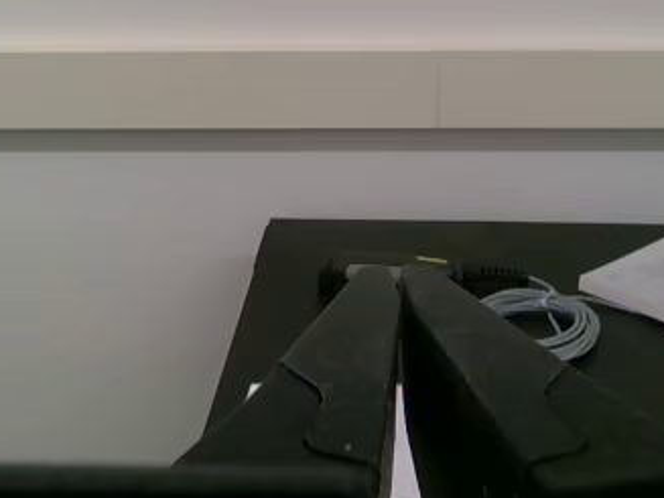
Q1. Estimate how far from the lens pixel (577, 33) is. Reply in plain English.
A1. Roughly 1.118 meters from the viewpoint.

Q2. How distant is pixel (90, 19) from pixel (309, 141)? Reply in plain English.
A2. They're about 0.352 meters apart.

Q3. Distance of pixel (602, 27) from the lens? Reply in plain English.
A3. About 1.116 meters from the camera.

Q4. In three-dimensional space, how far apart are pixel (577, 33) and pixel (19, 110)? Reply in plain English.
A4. Around 0.796 meters, point to point.

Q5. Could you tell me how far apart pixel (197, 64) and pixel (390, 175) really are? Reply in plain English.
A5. Just about 0.328 meters.

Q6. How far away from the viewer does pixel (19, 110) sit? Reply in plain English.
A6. Approximately 1.076 meters.

